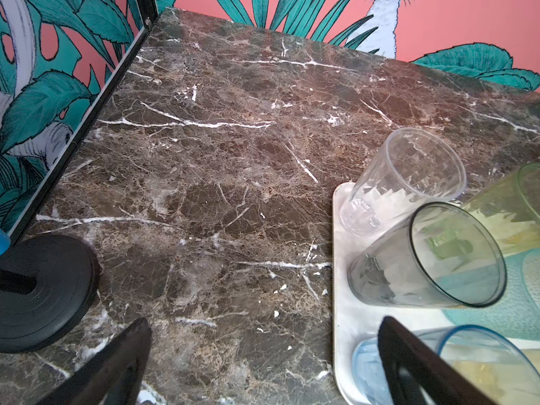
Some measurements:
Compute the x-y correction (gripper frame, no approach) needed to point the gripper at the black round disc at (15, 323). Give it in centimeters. left: 24.8, then down: 12.2
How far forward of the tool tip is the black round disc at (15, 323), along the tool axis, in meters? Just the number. 0.092
